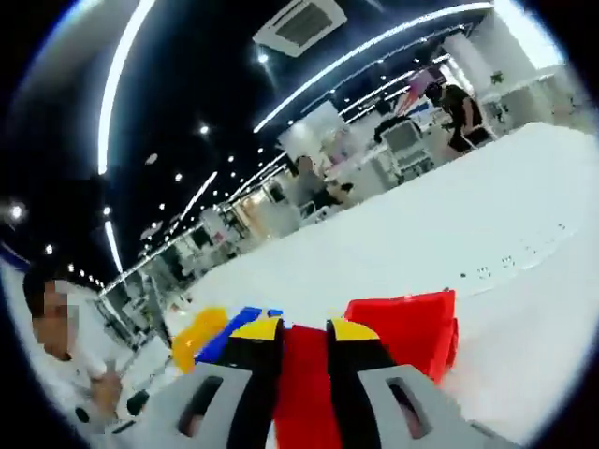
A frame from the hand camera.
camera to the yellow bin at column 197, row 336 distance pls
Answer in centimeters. The depth is 30.3 cm.
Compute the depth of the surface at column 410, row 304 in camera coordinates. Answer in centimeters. I'd estimate 14.6 cm.
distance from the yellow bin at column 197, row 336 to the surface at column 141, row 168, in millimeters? I'd say 3333 mm.
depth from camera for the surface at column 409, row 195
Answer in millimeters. 557 mm from the camera.
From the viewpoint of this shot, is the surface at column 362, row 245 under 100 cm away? Yes
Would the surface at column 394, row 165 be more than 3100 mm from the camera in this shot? No
